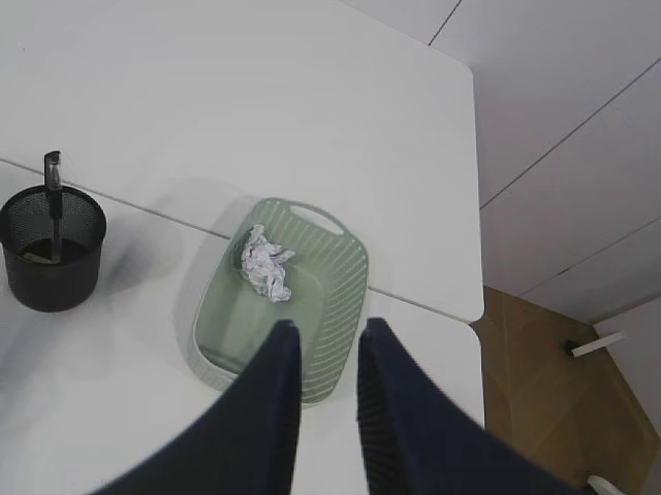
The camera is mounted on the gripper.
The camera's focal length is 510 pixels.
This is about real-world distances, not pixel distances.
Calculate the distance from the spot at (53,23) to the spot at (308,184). The distance is about 40.1 centimetres.
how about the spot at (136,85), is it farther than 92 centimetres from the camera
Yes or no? No.
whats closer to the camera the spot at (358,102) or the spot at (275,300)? Closer: the spot at (275,300)
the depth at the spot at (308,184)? It's roughly 71.6 centimetres from the lens.
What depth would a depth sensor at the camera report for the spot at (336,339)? I'd estimate 55.1 centimetres.
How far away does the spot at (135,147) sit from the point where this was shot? Depth: 63.5 centimetres.
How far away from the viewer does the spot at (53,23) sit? 68.3 centimetres, roughly.
